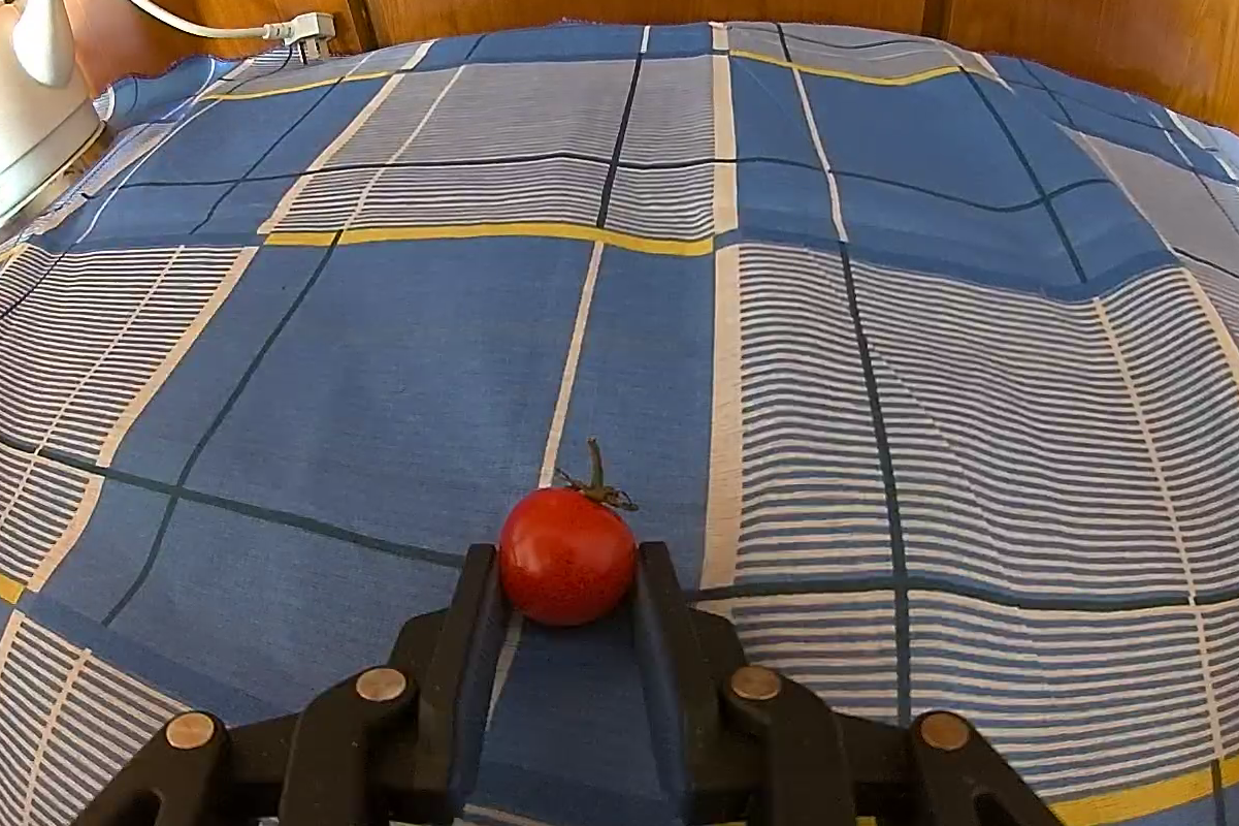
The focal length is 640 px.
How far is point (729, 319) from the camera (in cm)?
16.5
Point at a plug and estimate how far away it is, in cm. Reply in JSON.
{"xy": [306, 31], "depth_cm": 35.4}
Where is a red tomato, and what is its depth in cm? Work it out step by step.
Position in the image: (566, 568)
Edge pixels: (528, 494), (622, 600)
Size in the image = √((622 − 528)² + (600 − 494)²) = 142 px
True size ≈ 2.6 cm
Depth = focal length × true size / size in the image = 640 × 2.6 / 142 = 11.7 cm
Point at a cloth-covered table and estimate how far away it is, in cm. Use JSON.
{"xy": [889, 315], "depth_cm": 16.0}
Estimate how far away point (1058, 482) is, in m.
0.12
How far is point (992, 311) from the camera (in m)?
0.16
